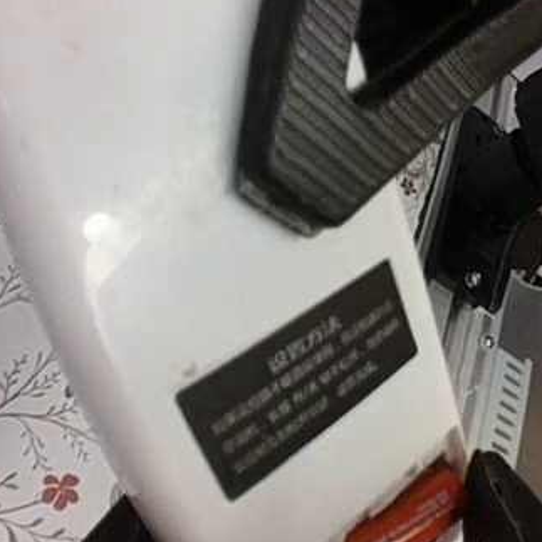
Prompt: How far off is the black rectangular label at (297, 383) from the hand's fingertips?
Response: 3.7 centimetres.

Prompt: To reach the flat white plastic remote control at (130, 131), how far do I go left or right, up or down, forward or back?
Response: Left 2.1 centimetres, then up 6.8 centimetres, then back 0.7 centimetres.

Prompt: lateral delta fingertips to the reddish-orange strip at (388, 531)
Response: Right 1.0 centimetres.

